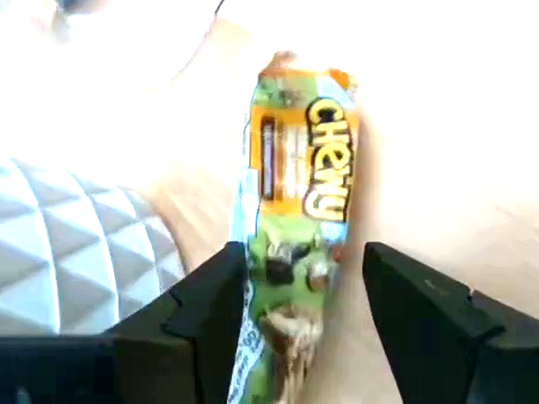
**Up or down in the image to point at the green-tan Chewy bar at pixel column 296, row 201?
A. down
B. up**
B.

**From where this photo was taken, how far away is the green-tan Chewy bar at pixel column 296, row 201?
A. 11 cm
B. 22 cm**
A.

